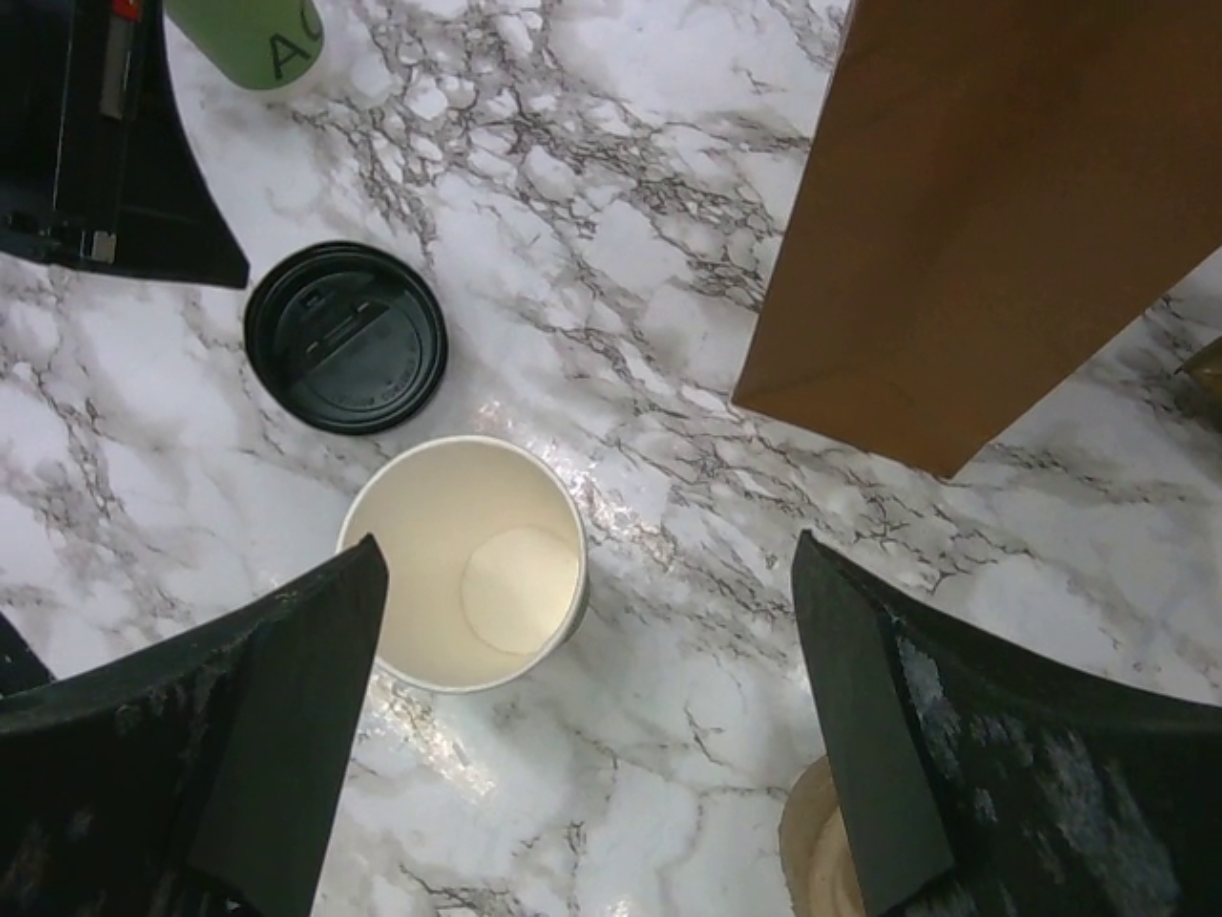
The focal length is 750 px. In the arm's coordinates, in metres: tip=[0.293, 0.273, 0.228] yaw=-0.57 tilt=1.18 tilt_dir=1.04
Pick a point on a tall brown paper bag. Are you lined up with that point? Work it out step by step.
Tall brown paper bag: at (1012, 182)
Spot straight below the gripper: (643, 641)
Gap right in the image ~ 0.110 m
Gap up in the image ~ 0.103 m
Image right, in the arm's axes = (cos(yaw), sin(yaw)) = (cos(-0.57), sin(-0.57)) = (0.842, -0.540)
Image up, in the arm's axes = (-sin(yaw), cos(yaw)) = (0.540, 0.842)
Move = gap right * image right + gap up * image up = 0.110 * (0.842, -0.540) + 0.103 * (0.540, 0.842) = (0.148, 0.027) m
Goal = tip + move = (0.293, 0.273) + (0.148, 0.027) = (0.441, 0.300) m
Length of the move = sqrt(0.148**2 + 0.027**2) = 0.150 m
Lined up (within 0.02 m)? 0.150 >= 0.02, so no
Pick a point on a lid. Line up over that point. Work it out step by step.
Lid: at (346, 329)
Spot straight below the gripper: (643, 641)
Gap right in the image ~ -0.145 m
Gap up in the image ~ 0.153 m
Image right, in the arm's axes = (cos(yaw), sin(yaw)) = (cos(-0.57), sin(-0.57)) = (0.842, -0.540)
Image up, in the arm's axes = (-sin(yaw), cos(yaw)) = (0.540, 0.842)
Move = gap right * image right + gap up * image up = -0.145 * (0.842, -0.540) + 0.153 * (0.540, 0.842) = (-0.039, 0.207) m
Goal = tip + move = (0.293, 0.273) + (-0.039, 0.207) = (0.254, 0.480) m
Length of the move = sqrt((-0.039)**2 + 0.207**2) = 0.211 m
Lined up before moving (within 0.02 m)? 0.211 >= 0.02, so no
